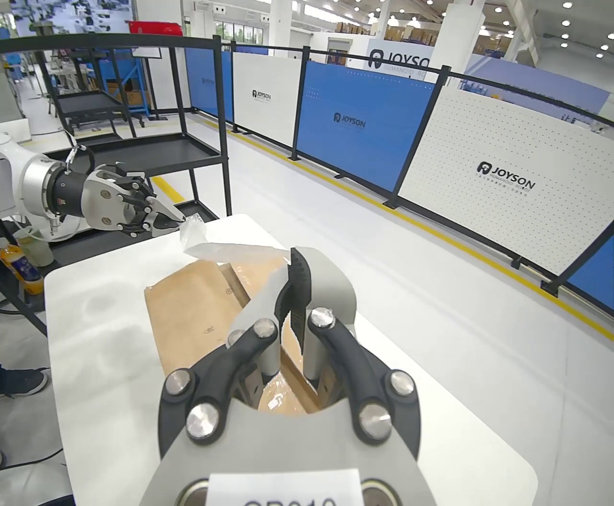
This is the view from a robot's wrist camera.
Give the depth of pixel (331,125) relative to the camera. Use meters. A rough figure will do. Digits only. 2.5
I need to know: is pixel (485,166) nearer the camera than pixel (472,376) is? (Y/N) N
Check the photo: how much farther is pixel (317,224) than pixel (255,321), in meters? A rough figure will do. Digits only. 1.8
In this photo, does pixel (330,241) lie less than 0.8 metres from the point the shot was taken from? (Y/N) N
